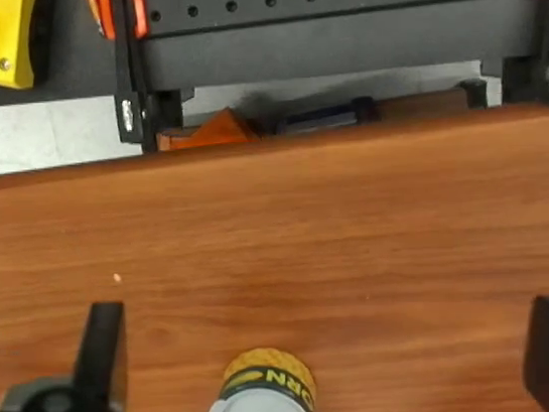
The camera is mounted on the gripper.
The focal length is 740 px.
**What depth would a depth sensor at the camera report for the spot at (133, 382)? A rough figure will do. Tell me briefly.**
Maybe 51 cm.

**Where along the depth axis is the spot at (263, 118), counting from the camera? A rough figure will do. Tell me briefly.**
About 124 cm.

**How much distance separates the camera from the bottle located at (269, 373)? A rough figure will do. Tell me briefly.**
Roughly 46 cm.

